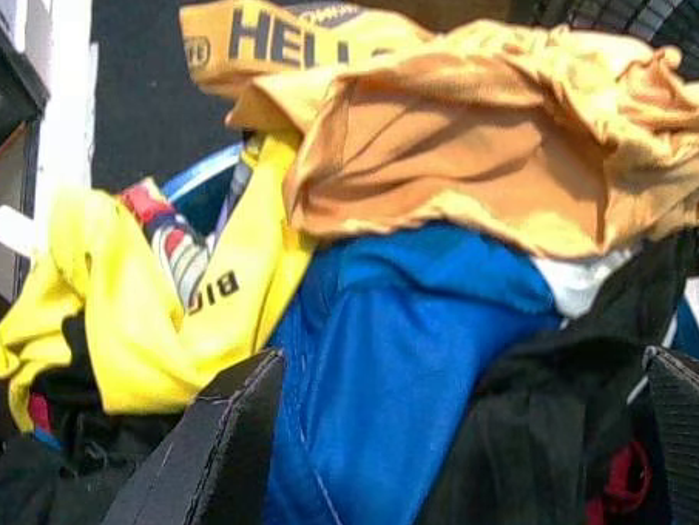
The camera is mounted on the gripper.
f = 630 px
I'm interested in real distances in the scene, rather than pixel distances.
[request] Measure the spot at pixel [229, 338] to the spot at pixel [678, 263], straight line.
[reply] I get 17.6 centimeters.
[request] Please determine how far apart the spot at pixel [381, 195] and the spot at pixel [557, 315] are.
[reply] Around 8.9 centimeters.
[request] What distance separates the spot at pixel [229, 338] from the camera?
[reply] Around 25.1 centimeters.
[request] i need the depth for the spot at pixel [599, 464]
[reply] The depth is 24.0 centimeters.
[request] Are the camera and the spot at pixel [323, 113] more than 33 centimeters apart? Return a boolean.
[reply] False
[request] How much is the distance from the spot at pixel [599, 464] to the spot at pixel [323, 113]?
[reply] ~17.3 centimeters
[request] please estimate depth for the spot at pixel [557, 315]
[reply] Somewhere near 25.9 centimeters.
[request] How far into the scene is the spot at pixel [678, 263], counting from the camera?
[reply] The depth is 23.3 centimeters.
